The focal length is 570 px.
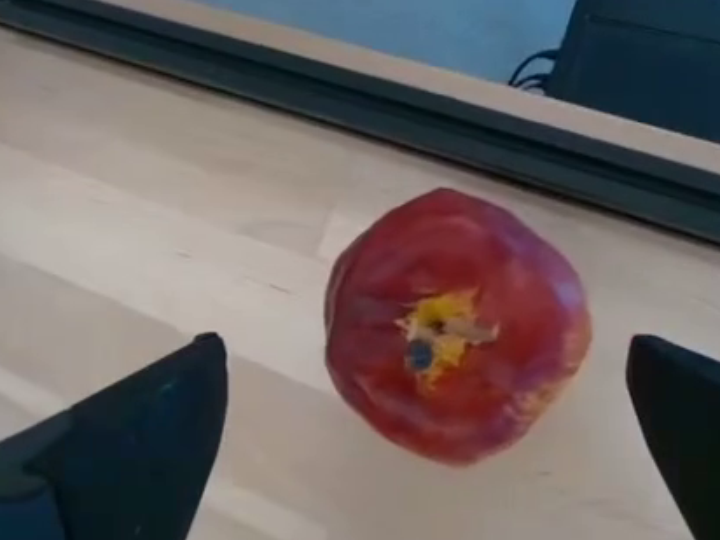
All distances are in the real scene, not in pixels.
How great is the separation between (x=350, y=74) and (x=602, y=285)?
0.124 meters

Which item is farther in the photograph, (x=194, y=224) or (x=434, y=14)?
(x=434, y=14)

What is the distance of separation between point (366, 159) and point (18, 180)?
16.7cm

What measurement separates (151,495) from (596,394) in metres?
0.167

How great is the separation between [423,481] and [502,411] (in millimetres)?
88

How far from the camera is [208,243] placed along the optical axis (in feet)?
0.787

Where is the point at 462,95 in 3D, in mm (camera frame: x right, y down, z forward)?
(38, -65, 209)

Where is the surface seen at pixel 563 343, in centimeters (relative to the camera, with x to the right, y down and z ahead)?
(4.9, 1.8, 13.4)

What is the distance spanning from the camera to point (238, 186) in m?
0.240

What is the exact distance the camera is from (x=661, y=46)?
52.5cm

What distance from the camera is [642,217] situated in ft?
0.641

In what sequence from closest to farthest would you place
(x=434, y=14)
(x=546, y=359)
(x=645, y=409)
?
(x=645, y=409) → (x=546, y=359) → (x=434, y=14)

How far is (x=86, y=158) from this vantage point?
0.846 ft

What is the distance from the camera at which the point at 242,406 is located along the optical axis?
229mm

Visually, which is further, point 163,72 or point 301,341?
point 163,72

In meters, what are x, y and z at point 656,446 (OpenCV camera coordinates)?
(0.050, 0.030, 0.094)

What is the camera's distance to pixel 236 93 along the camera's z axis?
23.6 cm

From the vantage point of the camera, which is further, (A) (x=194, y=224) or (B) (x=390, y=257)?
(A) (x=194, y=224)

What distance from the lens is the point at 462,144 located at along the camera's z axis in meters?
0.210

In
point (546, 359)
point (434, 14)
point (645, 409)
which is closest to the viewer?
point (645, 409)

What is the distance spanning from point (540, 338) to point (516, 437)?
28 millimetres

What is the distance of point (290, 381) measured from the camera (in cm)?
22.5

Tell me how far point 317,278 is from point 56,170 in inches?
5.39
